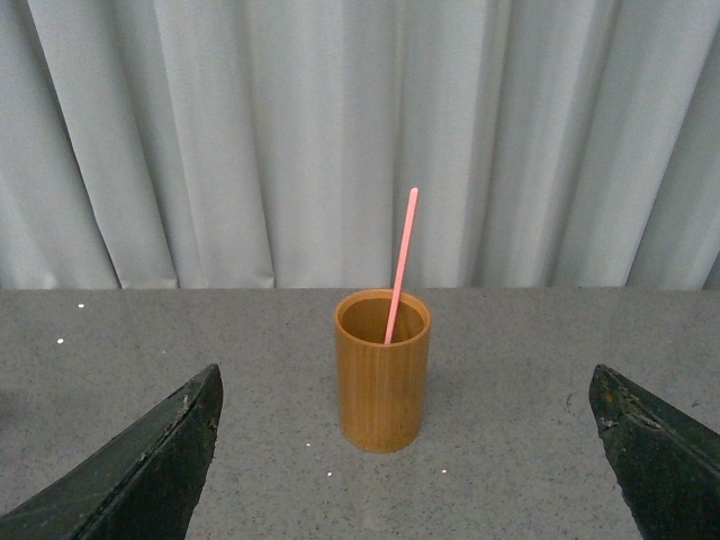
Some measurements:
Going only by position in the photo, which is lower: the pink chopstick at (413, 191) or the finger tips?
the finger tips
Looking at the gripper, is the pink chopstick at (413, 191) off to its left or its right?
right
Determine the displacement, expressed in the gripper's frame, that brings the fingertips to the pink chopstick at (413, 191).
right 0.038 meters, down 0.066 meters, forward 0.307 meters
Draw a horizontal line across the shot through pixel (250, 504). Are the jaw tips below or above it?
above
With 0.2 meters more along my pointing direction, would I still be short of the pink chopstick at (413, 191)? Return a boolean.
true
